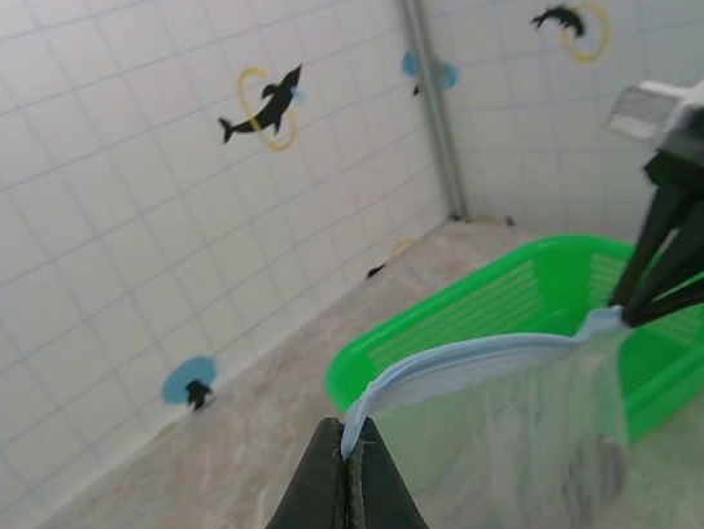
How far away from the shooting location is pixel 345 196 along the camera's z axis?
89.4cm

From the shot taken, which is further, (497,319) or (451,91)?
(451,91)

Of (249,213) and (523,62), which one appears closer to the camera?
(249,213)

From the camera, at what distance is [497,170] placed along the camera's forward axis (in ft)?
3.211

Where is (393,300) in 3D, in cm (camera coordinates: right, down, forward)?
(6.7, 5.8, 82.4)

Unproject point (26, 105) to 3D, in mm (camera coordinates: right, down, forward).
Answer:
(-370, -181, 565)

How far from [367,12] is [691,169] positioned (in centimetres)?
71.8

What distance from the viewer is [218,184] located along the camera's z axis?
2.408 ft

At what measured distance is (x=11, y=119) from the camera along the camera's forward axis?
21.96 inches

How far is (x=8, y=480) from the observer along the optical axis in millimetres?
600

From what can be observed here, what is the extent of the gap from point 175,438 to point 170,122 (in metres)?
0.426

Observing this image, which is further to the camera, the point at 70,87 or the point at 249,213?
the point at 249,213

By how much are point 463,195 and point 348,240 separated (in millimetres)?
297

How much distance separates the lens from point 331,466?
0.073 m

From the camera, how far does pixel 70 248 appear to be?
61.5cm

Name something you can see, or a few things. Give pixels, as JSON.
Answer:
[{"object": "zipper", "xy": [485, 355]}]

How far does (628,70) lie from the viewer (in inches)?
28.89

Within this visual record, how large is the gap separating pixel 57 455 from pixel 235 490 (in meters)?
0.255
